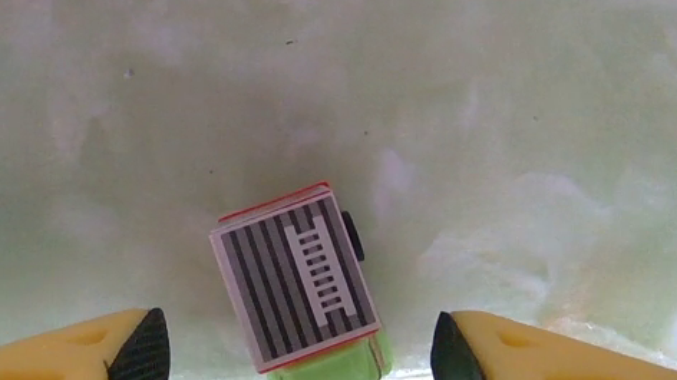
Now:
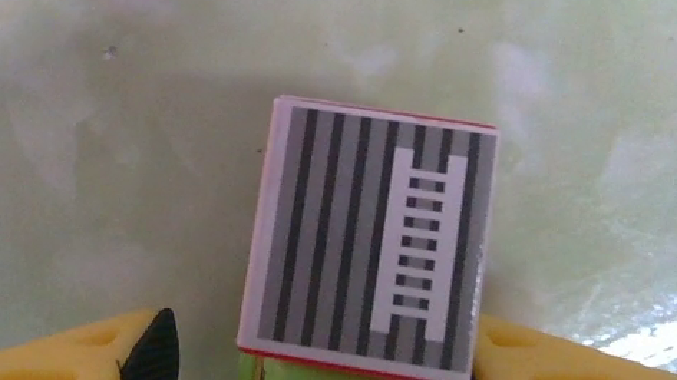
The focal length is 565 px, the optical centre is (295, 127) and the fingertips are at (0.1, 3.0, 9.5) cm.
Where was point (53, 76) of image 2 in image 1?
[85, 77]
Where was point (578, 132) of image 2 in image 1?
[417, 222]
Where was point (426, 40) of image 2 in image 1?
[342, 133]
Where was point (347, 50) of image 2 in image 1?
[289, 124]
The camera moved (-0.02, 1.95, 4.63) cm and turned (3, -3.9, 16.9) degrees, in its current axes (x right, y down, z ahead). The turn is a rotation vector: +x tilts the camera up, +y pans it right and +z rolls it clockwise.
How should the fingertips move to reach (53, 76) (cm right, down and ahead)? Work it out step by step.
Match in image 1: (85, 77)
Lens distortion: small
With the camera's turn undone = (85, 77) rotated by (-3, 3.9, -16.9) degrees = (126, 163)
Disparity in y = 163 - 76 = 87 px
Pixels from centre = 163 - 127 = 36 px
Depth = (focal length · move down - pixels from centre · move ahead) / disparity = (565 · 1.95 - 36 · 4.63) / 87 = (1101.75 - 166.68) / 87 = 935.07 / 87 = 10.7 cm
Right of the camera = (x - centre x) · depth / focal length = (53 - 295) · 10.7 / 565 = -4.6 cm
Down from the camera = (y - centre y) · depth / focal length = (76 - 127) · 10.7 / 565 = -1.0 cm
From the fingertips = (right, down, depth) - fingertips = (-4.6, -1.0, 10.7) - (0.1, 3.0, 9.5) = (-4.7, -4.0, 1.2) cm
Between the fingers? no
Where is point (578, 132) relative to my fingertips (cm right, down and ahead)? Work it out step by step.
Match in image 1: (417, 222)
Lens distortion: small
With the camera's turn undone = (417, 222) rotated by (-3, 3.9, -16.9) degrees = (486, 208)
Disparity in x = 486 - 578 = -92 px
Pixels from centre = 486 - 295 = 191 px
Depth = (focal length · move right - pixels from centre · move ahead) / disparity = (565 · (-0.02) - 191 · 4.63) / (-92) = (-11.3 - 884.33) / (-92) = -895.63 / (-92) = 9.7 cm
Right of the camera = (x - centre x) · depth / focal length = (578 - 295) · 9.7 / 565 = 4.9 cm
Down from the camera = (y - centre y) · depth / focal length = (132 - 127) · 9.7 / 565 = 0.1 cm
From the fingertips = (right, down, depth) - fingertips = (4.9, 0.1, 9.7) - (0.1, 3.0, 9.5) = (4.8, -2.9, 0.2) cm
Between the fingers? no
